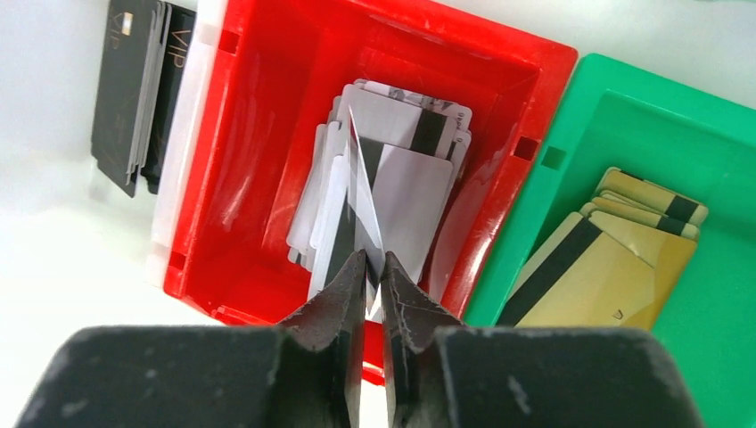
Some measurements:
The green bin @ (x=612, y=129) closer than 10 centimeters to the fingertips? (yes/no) no
